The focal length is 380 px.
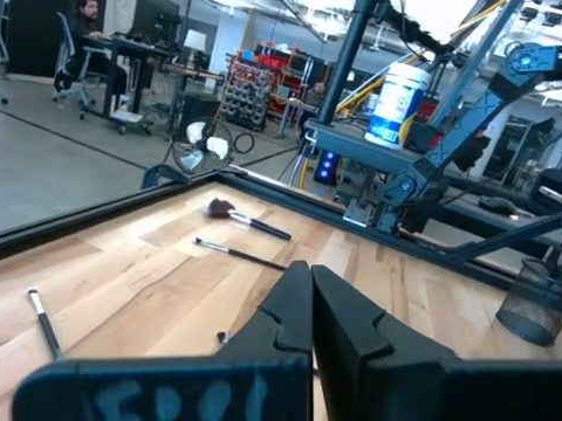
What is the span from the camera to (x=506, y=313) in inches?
16.95

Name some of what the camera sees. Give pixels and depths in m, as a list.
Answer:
- dark cup (540,301): 0.437 m

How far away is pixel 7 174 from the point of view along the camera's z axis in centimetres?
192.4

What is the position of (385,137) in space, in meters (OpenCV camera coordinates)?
(0.190, -0.133, 0.690)

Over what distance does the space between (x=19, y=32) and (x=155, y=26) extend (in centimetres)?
113.1

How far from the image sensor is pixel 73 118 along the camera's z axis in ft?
9.53

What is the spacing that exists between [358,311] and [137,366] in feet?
0.16

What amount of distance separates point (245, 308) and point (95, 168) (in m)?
2.21

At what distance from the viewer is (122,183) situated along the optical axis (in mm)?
2154

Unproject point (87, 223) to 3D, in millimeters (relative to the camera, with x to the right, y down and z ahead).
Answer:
(-195, 14, 380)

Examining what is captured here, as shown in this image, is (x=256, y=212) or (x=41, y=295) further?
(x=256, y=212)

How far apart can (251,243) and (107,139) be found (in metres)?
2.62

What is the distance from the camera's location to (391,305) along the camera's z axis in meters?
0.40

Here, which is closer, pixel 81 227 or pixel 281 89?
pixel 81 227

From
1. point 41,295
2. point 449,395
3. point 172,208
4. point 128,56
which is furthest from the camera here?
point 128,56

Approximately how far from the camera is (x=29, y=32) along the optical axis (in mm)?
3278

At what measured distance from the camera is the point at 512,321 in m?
0.43

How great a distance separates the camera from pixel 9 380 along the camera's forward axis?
0.22m
